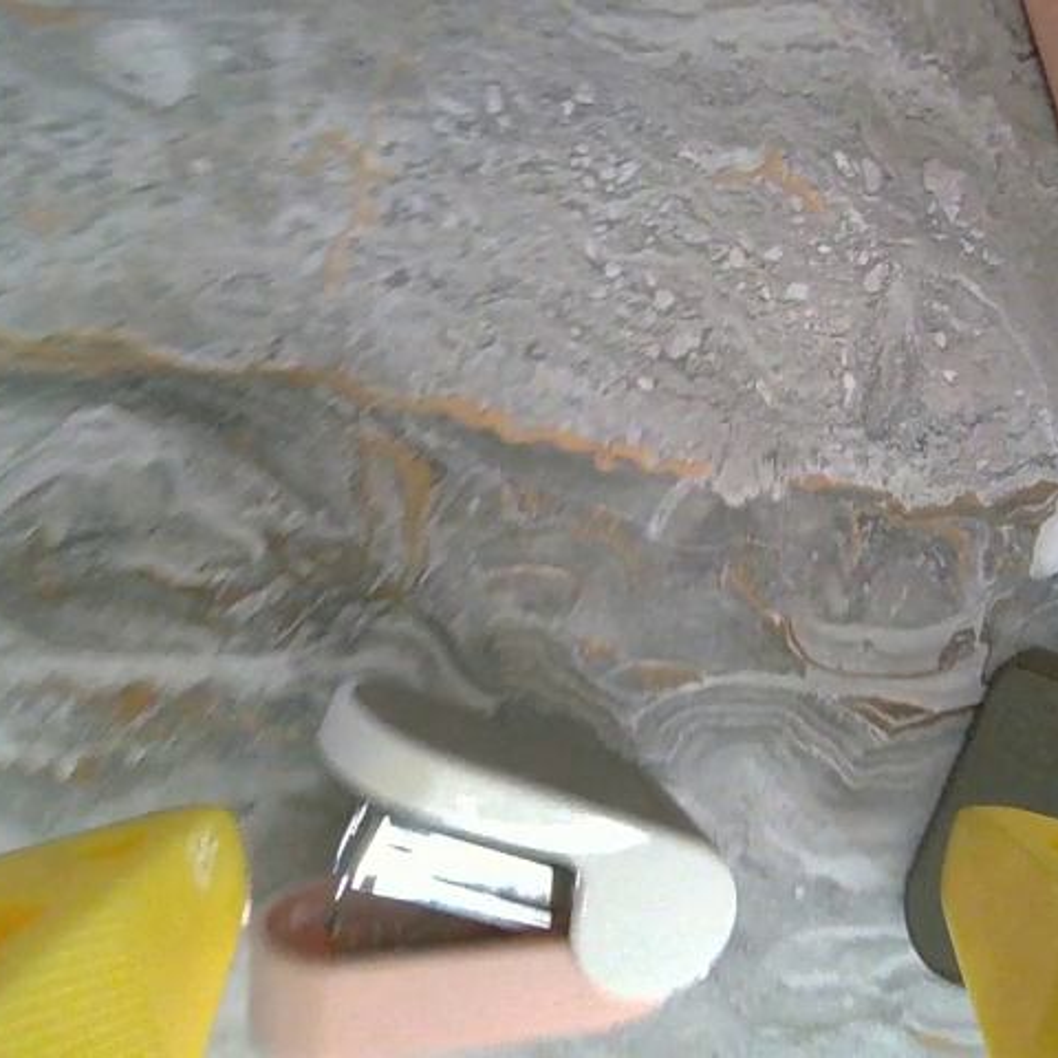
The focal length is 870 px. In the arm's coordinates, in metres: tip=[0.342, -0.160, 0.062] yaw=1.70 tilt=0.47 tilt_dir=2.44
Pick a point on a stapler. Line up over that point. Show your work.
Stapler: at (505, 882)
Spot straight below the gripper: (531, 771)
Gap right in the image ≈ -0.002 m
Gap up in the image ≈ -0.019 m
Image right, in the arm's axes = (cos(yaw), sin(yaw)) = (cos(1.70), sin(1.70)) = (-0.129, 0.992)
Image up, in the arm's axes = (-sin(yaw), cos(yaw)) = (-0.992, -0.129)
Move = gap right × image right + gap up × image up = -0.002 × (-0.129, 0.992) + (-0.019) × (-0.992, -0.129) = (0.019, 0.000) m
Goal = tip + move = (0.342, -0.160) + (0.019, 0.000) = (0.361, -0.160) m
Length of the move = √(0.019² + 0.000²) = 0.019 m
Lined up before the move (within 0.02 m)? 0.019 < 0.02, so yes
